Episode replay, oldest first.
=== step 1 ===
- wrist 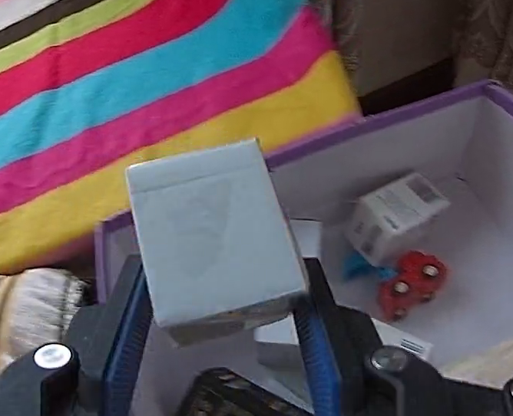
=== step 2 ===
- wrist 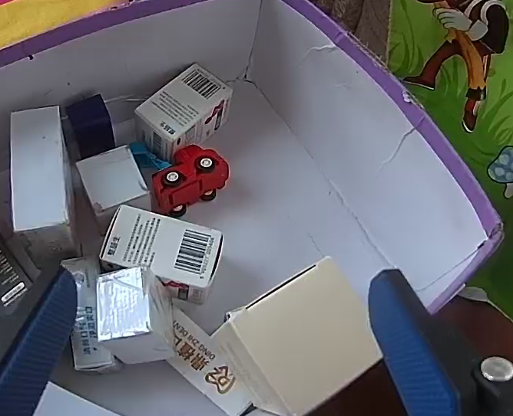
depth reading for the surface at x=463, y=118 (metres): 0.476
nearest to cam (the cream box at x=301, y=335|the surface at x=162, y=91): cream box at x=301, y=335
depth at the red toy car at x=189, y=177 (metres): 0.313
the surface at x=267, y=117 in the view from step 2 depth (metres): 0.386
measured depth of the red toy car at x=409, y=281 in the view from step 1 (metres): 0.317
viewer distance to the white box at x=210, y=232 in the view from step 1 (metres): 0.101
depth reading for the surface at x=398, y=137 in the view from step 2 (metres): 0.291
